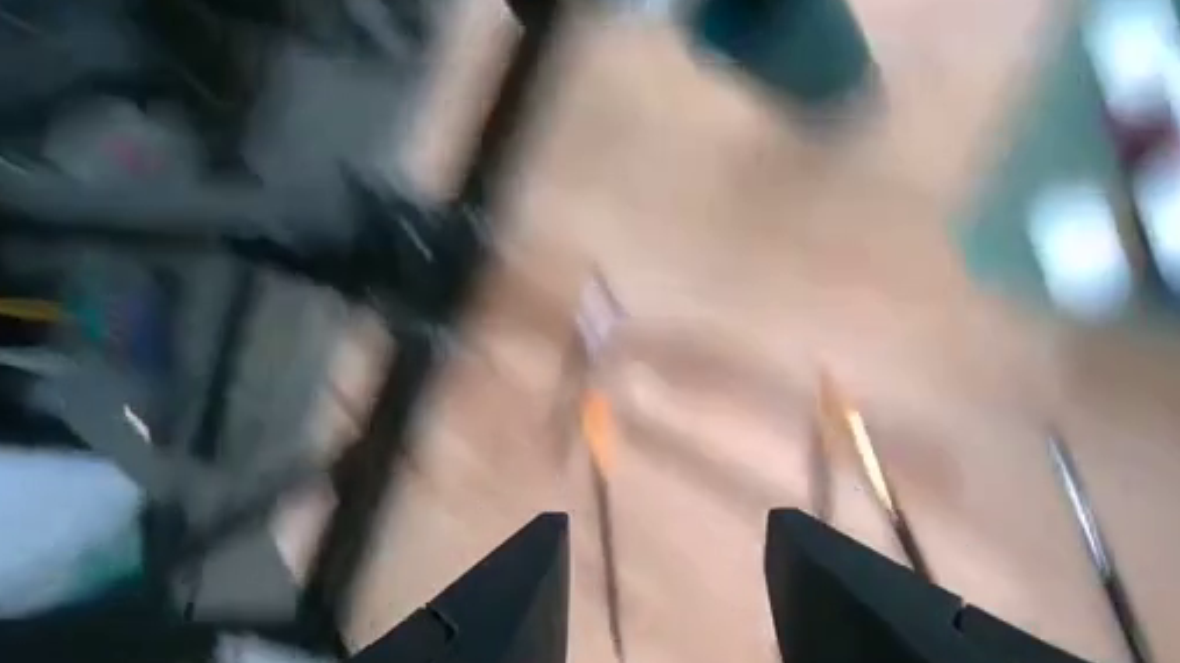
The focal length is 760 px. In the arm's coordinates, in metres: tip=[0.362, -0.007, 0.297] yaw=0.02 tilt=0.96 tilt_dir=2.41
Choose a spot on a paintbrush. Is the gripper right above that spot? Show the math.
Paintbrush: at (1092, 538)
Spot straight below the gripper: (1155, 568)
Gap right in the image: about -0.021 m
Gap up in the image: about 0.013 m
Image right, in the arm's axes = (cos(yaw), sin(yaw)) = (cos(0.02), sin(0.02)) = (1.000, 0.020)
Image up, in the arm's axes = (-sin(yaw), cos(yaw)) = (-0.020, 1.000)
Move = gap right * image right + gap up * image up = -0.021 * (1.000, 0.020) + 0.013 * (-0.020, 1.000) = (-0.021, 0.013) m
Target = tip + move = (0.362, -0.007) + (-0.021, 0.013) = (0.341, 0.006) m
Distance to move = sqrt((-0.021)^2 + 0.013^2) = 0.025 m
Lined up (within 0.02 m)? 0.025 >= 0.02, so no
